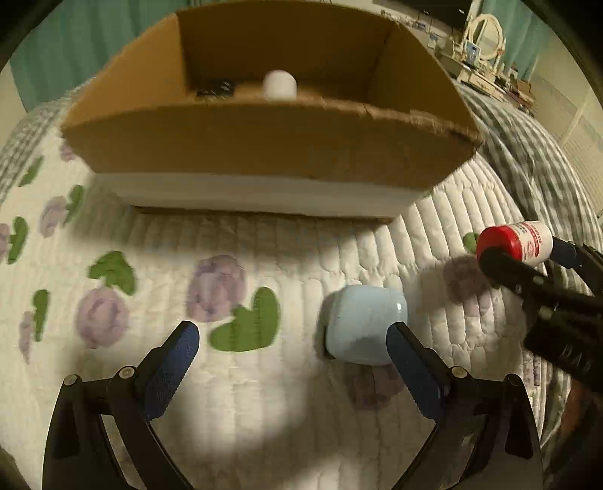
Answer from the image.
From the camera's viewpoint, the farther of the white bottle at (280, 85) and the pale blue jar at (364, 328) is the white bottle.
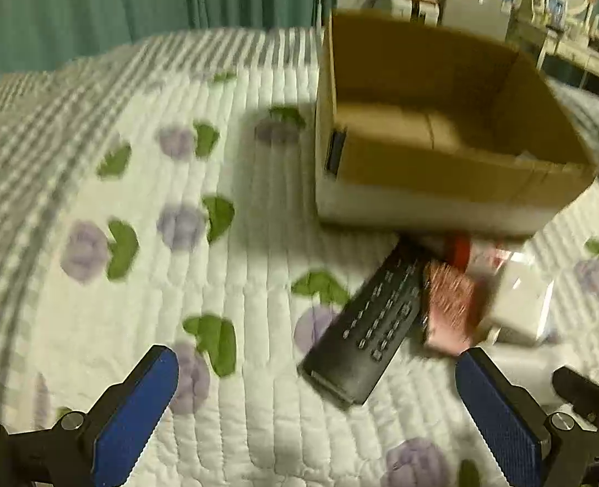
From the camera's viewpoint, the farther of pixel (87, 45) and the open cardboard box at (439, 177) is pixel (87, 45).
